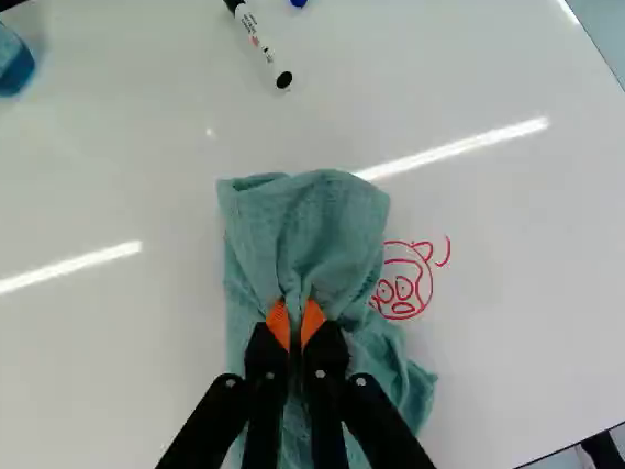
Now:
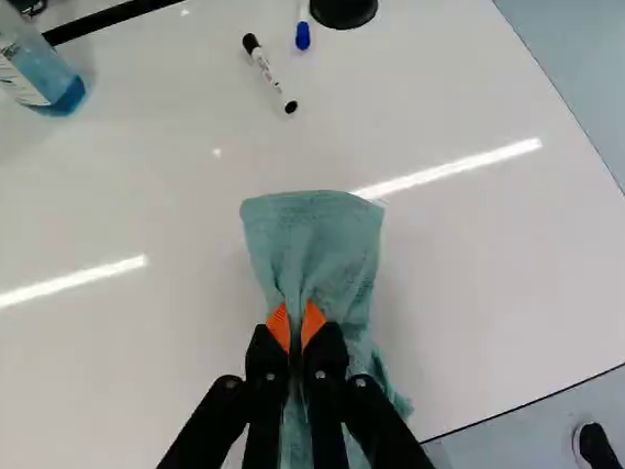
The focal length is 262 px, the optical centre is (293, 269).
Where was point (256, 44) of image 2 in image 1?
[240, 0]
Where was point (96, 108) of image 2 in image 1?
[47, 85]
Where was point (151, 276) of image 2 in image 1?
[116, 293]
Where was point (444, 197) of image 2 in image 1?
[472, 192]
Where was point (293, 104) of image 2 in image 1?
[287, 76]
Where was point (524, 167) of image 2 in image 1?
[568, 156]
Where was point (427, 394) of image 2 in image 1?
[451, 435]
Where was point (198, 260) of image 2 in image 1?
[173, 274]
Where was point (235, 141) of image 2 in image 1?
[216, 123]
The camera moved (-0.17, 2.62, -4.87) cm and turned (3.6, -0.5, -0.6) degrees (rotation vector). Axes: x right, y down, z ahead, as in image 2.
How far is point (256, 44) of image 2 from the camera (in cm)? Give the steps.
Match in image 1: (240, 0)
Lens distortion: too large to triangulate
Depth: about 31.6 cm
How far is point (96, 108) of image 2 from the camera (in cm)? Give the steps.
Match in image 1: (47, 85)
Lens distortion: too large to triangulate
Depth: about 32.1 cm
